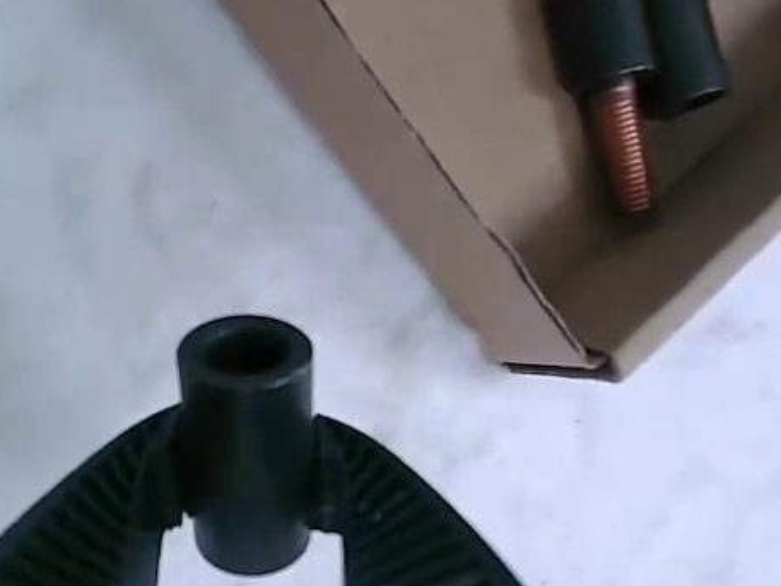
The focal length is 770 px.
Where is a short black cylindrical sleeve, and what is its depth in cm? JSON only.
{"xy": [245, 390], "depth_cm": 11.0}
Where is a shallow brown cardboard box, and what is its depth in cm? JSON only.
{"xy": [402, 180], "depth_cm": 16.7}
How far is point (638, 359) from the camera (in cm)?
15.5
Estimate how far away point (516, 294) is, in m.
0.158
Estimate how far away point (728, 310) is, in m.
0.205
